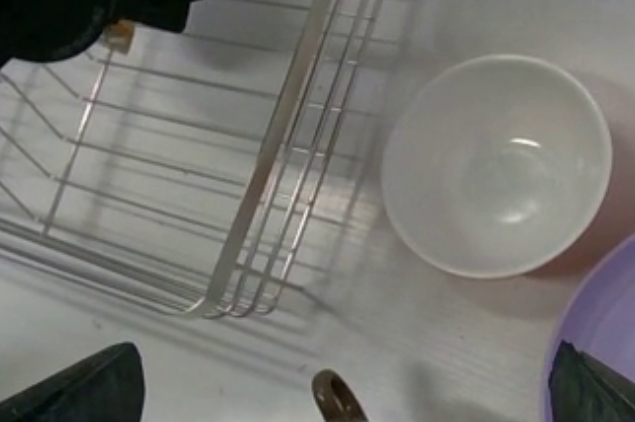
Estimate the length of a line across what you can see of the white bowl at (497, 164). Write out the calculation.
True span ≈ 11.8 cm
Edges: (425, 260), (569, 75)
Apparent span = √((569 − 425)² + (260 − 75)²) = 234 px
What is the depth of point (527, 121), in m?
0.421
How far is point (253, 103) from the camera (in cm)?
52.5
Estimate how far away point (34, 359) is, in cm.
55.9
